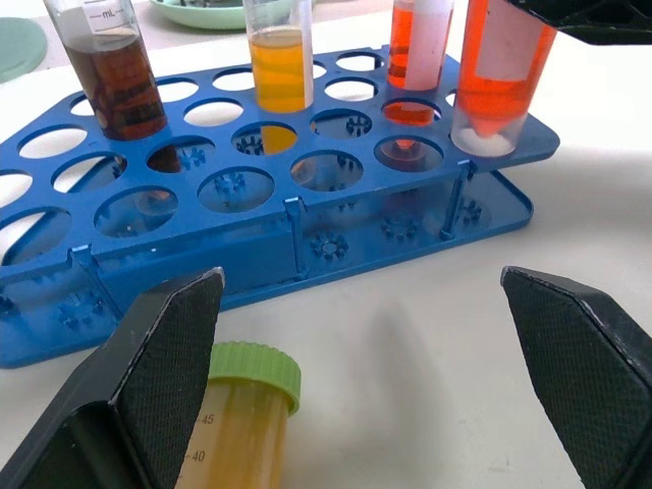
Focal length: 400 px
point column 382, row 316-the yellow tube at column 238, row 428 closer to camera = the yellow tube at column 238, row 428
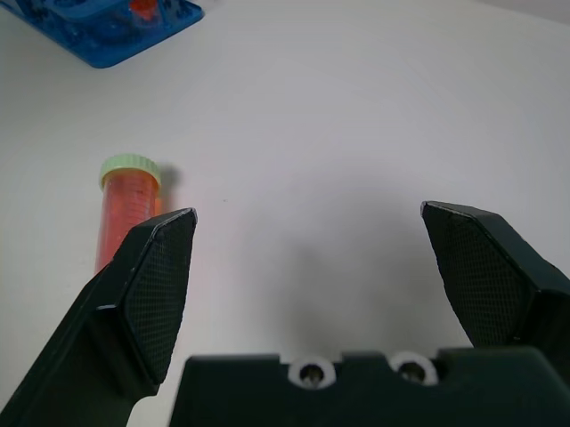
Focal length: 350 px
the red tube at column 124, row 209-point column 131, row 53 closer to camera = the red tube at column 124, row 209
